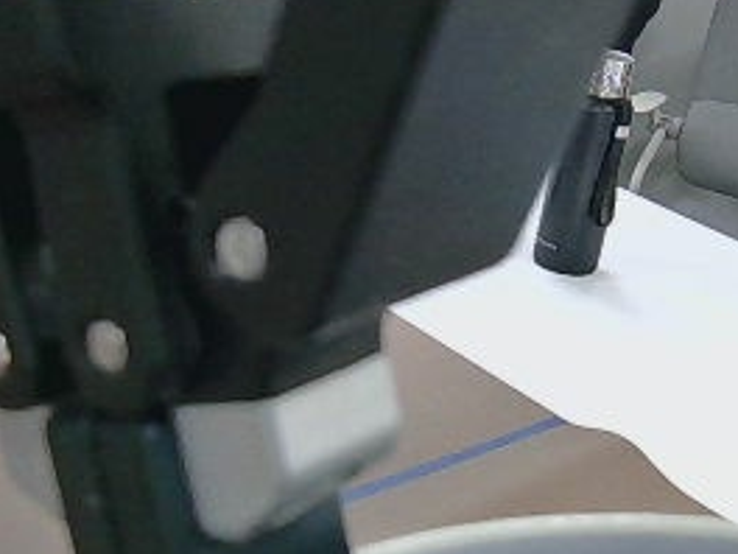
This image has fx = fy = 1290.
Question: Tell me how far into the scene pixel (x=649, y=496) sits, measured from the camera.
Answer: around 76.2 cm

Question: distance from camera to pixel (x=334, y=468)?
Answer: around 14.2 cm

Question: Let me know whether pixel (x=677, y=443) is farther from the camera than 200 cm. (yes/no)
Answer: no

Question: When you look at this photo, can you tell me which of the two, pixel (x=283, y=521) or pixel (x=216, y=225), is positioned farther away from the camera that took it?
Answer: pixel (x=283, y=521)

Question: what is distance of pixel (x=353, y=225) to the camera
Answer: around 11.8 cm

Question: Checking: how far is pixel (x=286, y=250) from my camera right now?
Answer: around 12.2 cm

Question: Pixel (x=216, y=225) is how far from pixel (x=353, y=225)?
Answer: around 1.5 cm

